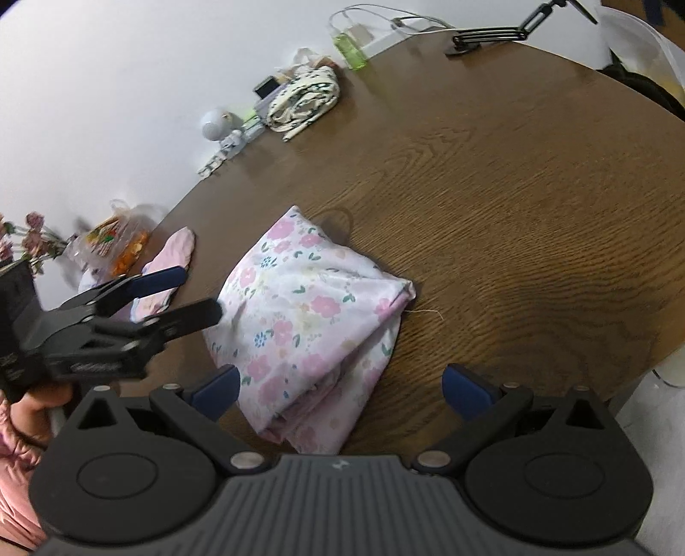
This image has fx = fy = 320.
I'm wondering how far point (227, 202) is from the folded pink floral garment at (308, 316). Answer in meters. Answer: Roughly 0.425 m.
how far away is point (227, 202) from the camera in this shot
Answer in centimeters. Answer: Close to 52.2 cm.
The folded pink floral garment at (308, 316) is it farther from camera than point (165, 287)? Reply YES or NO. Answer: NO
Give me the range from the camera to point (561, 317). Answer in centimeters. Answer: Estimated at 13.2 cm.
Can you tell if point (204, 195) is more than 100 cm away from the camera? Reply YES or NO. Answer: NO
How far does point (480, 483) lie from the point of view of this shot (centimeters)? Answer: It's roughly 4.5 cm from the lens.
